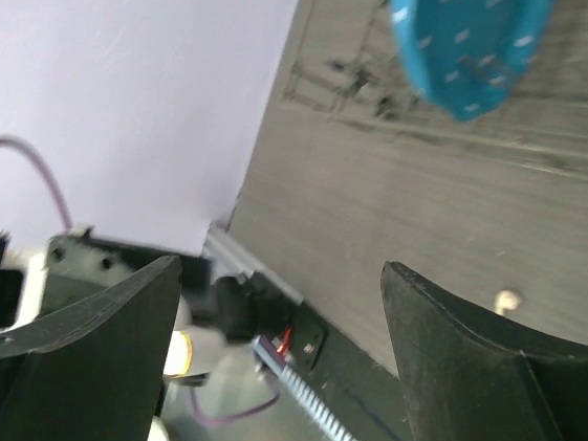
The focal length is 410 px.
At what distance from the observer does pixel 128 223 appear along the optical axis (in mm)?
764

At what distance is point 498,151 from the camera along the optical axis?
15.97 inches

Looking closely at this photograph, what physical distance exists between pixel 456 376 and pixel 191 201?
776 mm

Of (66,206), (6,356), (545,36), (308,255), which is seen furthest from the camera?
(66,206)

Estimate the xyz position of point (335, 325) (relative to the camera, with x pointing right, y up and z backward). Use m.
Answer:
(0.056, -0.139, -0.545)

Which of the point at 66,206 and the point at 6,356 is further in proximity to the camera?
the point at 66,206

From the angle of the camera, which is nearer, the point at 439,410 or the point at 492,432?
the point at 492,432

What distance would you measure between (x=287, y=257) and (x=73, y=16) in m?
0.490

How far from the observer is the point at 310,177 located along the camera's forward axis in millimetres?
629

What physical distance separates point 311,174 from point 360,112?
4.68 inches

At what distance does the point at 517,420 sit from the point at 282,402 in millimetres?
596

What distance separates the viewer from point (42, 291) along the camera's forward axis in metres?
0.252

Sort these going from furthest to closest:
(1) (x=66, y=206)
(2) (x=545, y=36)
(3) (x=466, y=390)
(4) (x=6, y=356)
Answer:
(1) (x=66, y=206), (2) (x=545, y=36), (3) (x=466, y=390), (4) (x=6, y=356)

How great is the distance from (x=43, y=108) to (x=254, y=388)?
1.822 feet

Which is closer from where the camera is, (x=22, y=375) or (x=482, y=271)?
(x=22, y=375)

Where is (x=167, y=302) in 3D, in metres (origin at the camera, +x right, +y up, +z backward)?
(-0.041, -0.027, -0.133)

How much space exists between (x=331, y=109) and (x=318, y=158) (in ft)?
0.247

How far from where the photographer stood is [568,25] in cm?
36.9

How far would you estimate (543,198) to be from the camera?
1.204 feet

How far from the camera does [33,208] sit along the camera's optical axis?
667 mm

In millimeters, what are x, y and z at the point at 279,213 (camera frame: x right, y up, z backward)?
(-24, 12, -682)

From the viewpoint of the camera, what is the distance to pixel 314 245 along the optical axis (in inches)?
23.61

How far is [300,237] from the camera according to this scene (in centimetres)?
62.9
